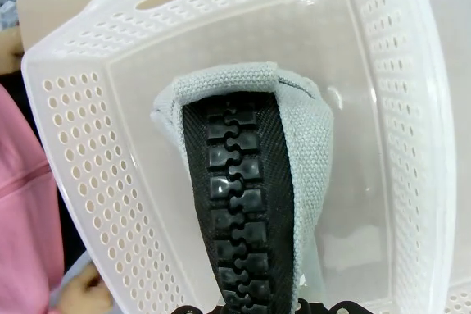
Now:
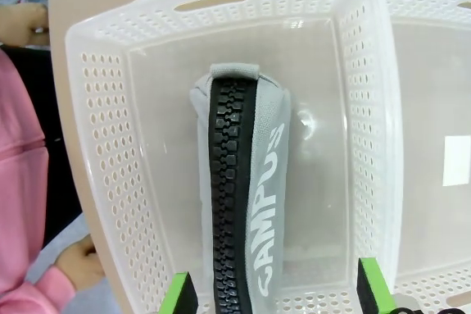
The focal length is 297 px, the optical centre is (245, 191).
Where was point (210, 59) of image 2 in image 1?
[202, 58]
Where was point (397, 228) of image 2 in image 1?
[449, 255]
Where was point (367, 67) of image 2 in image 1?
[400, 49]
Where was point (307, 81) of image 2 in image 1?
[325, 72]
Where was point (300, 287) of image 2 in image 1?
hidden
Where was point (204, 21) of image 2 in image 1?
[185, 15]
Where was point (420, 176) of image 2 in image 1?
[470, 175]
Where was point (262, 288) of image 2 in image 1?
hidden
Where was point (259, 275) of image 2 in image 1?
hidden
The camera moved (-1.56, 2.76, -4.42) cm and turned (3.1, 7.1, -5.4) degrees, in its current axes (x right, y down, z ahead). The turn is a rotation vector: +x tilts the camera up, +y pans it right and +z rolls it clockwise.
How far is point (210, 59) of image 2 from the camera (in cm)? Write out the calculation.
In image 1: (202, 58)
Lens distortion: too large to triangulate
Depth by eye ≈ 23.2 cm
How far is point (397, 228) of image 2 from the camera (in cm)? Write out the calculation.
In image 1: (449, 255)
Lens distortion: too large to triangulate
Depth by eye ≈ 19.3 cm
